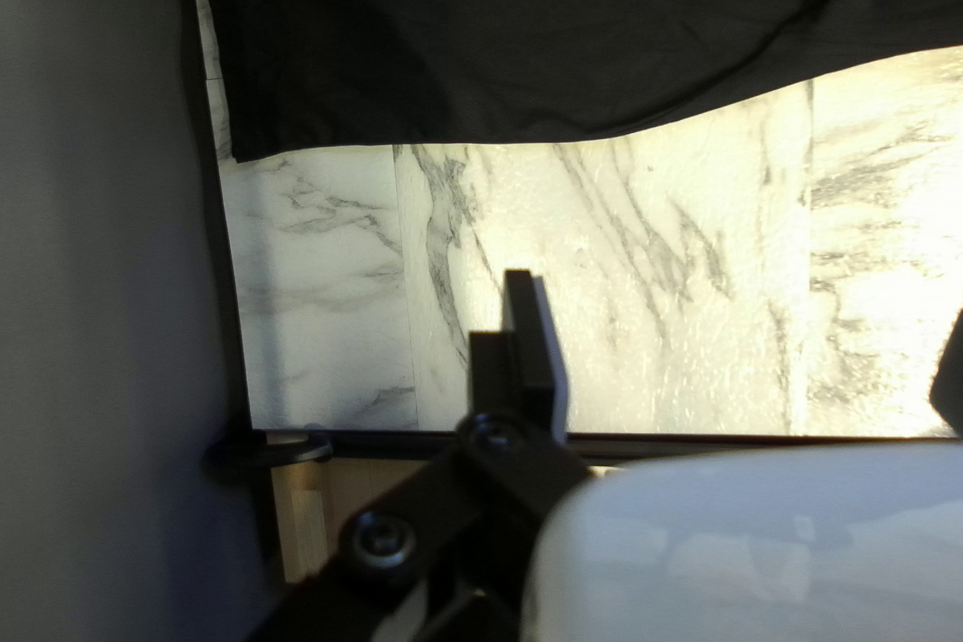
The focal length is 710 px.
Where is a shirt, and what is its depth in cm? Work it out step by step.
Position in the image: (600, 47)
Edges: (220, 44), (962, 44)
Apparent span = 962 - 220 = 742 px
Actual span ≈ 53.6 cm
Distance from the camera = focal length · actual span / apparent span = 710 · 53.6 / 742 = 51.3 cm
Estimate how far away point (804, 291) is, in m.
0.522
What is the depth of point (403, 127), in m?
0.561
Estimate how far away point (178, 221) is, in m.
0.594
